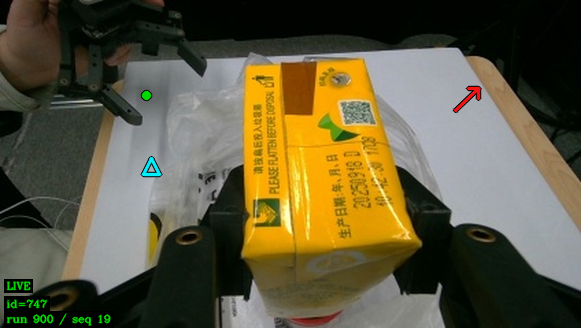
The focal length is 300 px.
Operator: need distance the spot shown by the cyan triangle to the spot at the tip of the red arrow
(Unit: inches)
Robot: 17.7 inches.
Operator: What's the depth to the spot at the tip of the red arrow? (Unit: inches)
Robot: 16.6 inches.
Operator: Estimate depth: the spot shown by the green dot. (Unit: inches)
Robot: 15.4 inches.
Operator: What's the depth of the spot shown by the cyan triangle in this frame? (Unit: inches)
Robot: 13.3 inches.
